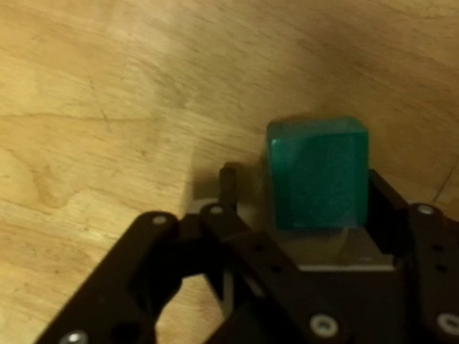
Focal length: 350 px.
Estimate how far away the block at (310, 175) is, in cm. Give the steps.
Real span ≈ 3.9 cm
Opposite edges: (269, 178), (368, 171)
Apparent span = √((368 − 269)² + (178 − 171)²) = 99 px
Distance = focal length × real span ÷ apparent span = 350 × 3.9 ÷ 99 = 13.8 cm
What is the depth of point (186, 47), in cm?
15.2
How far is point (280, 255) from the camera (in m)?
0.092
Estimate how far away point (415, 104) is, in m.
0.150
